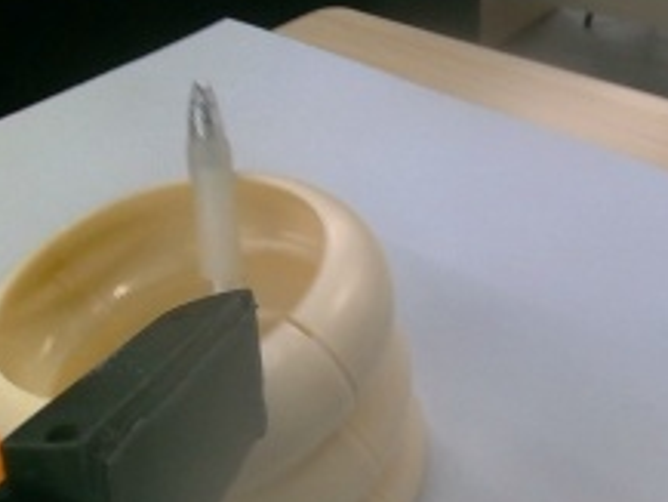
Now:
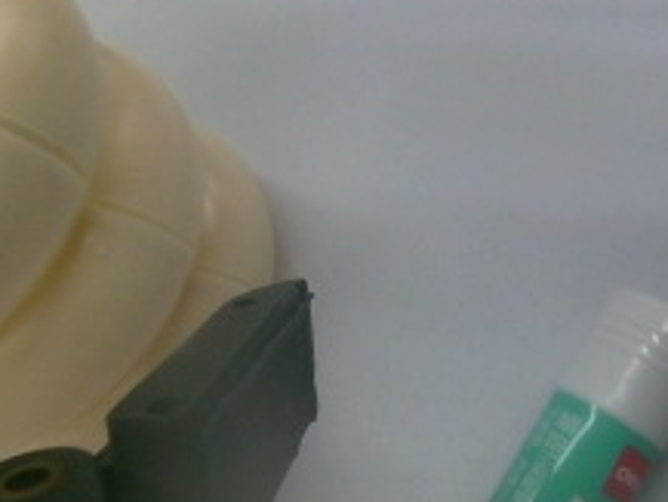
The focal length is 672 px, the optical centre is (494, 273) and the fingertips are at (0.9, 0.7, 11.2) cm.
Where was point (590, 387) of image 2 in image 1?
out of view
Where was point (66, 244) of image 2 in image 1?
[317, 447]
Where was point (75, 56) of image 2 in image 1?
[381, 316]
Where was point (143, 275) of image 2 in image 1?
[343, 485]
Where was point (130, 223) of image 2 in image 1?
[357, 443]
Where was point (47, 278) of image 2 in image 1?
[289, 465]
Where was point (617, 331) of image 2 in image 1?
out of view
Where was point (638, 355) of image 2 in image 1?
out of view
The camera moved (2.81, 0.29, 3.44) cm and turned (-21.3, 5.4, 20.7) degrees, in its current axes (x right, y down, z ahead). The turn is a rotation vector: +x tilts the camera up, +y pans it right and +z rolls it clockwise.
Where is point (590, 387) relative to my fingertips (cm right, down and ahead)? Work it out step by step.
Same point in image 1: out of view, so can't triangulate
Depth ≈ 13.4 cm
Right of the camera = (x − centre x) × depth / focal length = (590 − 494) × 13.4 / 672 = 1.9 cm
Down from the camera = (y − centre y) × depth / focal length = (387 − 273) × 13.4 / 672 = 2.3 cm
From the fingertips = (right, down, depth) − fingertips = (1.9, 2.3, 13.4) − (0.9, 0.7, 11.2) = (1.0, 1.6, 2.2) cm
Would closing now pinch that exact spot? no
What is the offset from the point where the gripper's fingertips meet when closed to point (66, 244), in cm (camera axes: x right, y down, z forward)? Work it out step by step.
Same point in image 1: (317, 447)
Lens distortion: small
Without the rotation = (317, 447) rotated by (21.3, -5.4, -20.7) degrees = (285, 261)
Parallax in x = 285 − 66 = 219 px
Pixels from centre = 285 − 494 = -209 px
Depth = (focal length × move right − pixels from centre × move ahead) / parallax = (672 × 2.81 − (-209) × 3.44) / 219 = (1888.32 − (-718.96)) / 219 = 2607.28 / 219 = 11.9 cm
Right of the camera = (x − centre x) × depth / focal length = (66 − 494) × 11.9 / 672 = -7.6 cm
Down from the camera = (y − centre y) × depth / focal length = (244 − 273) × 11.9 / 672 = -0.5 cm
From the fingertips = (right, down, depth) − fingertips = (-7.6, -0.5, 11.9) − (0.9, 0.7, 11.2) = (-8.5, -1.2, 0.7) cm
Would closing now pinch that exact spot? no
